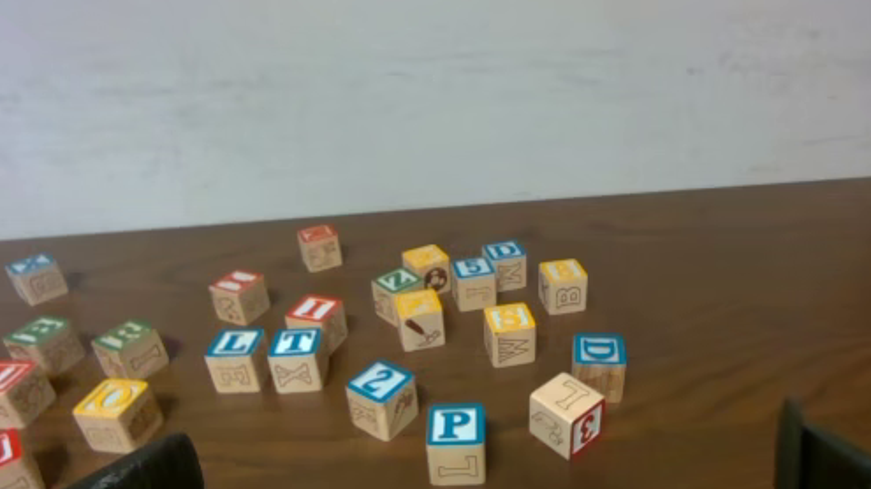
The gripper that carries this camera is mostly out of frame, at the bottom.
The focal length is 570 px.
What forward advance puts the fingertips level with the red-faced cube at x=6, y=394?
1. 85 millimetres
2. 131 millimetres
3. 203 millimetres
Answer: 3.
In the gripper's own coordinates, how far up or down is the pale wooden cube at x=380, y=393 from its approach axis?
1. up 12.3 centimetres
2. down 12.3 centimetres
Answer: 2.
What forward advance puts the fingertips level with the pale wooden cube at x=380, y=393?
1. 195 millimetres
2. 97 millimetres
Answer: 1.
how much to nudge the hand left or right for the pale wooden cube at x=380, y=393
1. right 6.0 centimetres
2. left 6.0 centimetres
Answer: 2.
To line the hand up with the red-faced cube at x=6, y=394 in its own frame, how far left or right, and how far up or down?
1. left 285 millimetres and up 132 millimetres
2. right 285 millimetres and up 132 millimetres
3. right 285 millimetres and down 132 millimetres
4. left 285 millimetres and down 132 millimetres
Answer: 4.
